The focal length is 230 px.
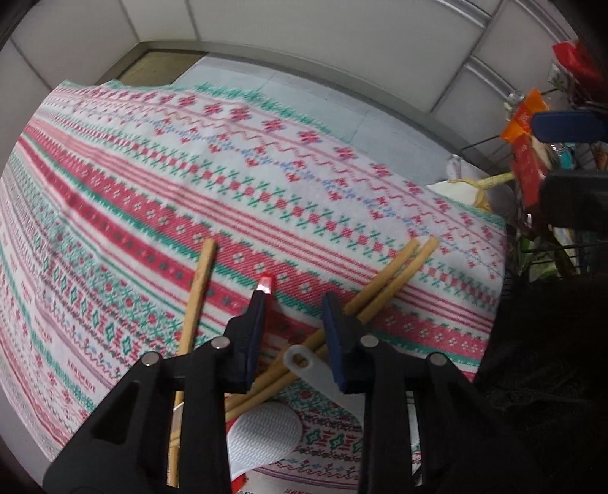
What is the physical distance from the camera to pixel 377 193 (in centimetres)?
16.0

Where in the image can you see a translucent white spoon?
(304, 365)

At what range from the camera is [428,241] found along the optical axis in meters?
0.153

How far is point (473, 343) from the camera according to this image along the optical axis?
137mm

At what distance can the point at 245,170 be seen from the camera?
0.519ft

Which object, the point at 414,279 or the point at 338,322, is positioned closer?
the point at 338,322

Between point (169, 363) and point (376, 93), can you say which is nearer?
point (169, 363)

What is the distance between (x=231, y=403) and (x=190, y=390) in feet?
0.298

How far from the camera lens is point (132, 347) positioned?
0.128 metres

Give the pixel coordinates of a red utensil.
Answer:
(266, 285)

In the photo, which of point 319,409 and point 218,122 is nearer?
point 319,409

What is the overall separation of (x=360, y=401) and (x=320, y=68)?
72.7 cm

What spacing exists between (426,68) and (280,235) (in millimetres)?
539

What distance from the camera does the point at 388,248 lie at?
15.1 centimetres

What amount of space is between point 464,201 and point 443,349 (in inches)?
6.86

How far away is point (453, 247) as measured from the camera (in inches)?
6.04

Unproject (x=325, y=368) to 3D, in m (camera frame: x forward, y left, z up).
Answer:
(0.123, -0.019, -0.075)

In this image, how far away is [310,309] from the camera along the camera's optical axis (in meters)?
0.141

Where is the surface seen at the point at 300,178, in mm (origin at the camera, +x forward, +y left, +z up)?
(159, -5, 44)
